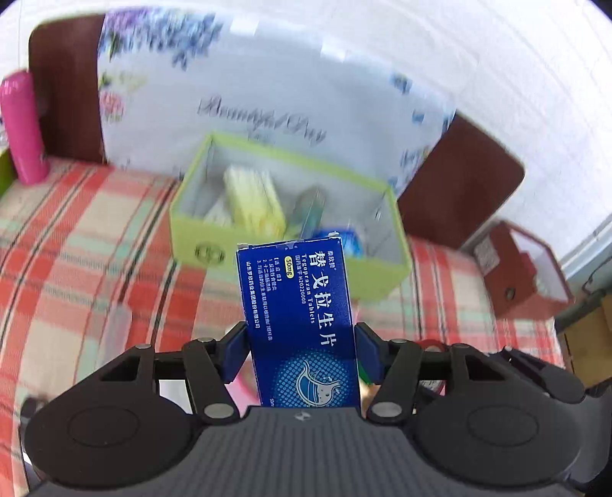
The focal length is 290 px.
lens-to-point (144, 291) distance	28.5 centimetres
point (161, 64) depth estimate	24.8 centimetres
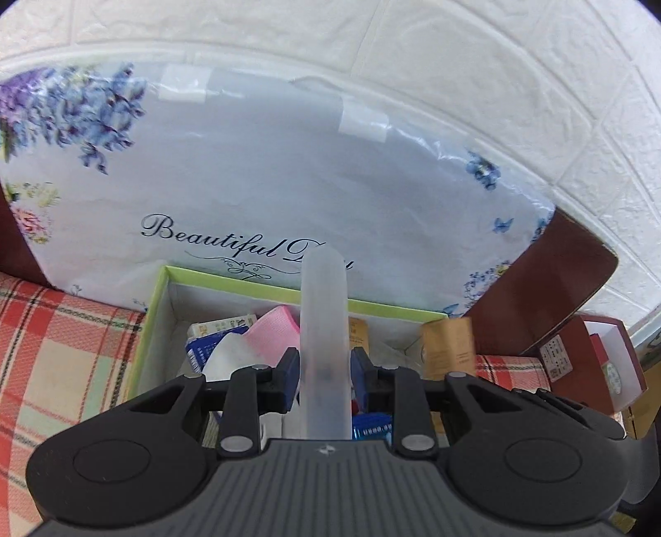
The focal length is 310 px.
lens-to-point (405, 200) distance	19.6 centimetres
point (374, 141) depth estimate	16.3 centimetres
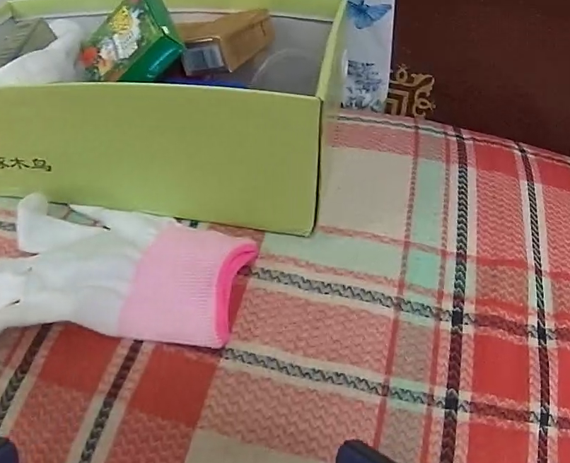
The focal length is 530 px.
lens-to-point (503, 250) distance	30.2 centimetres
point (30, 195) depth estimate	29.9 centimetres
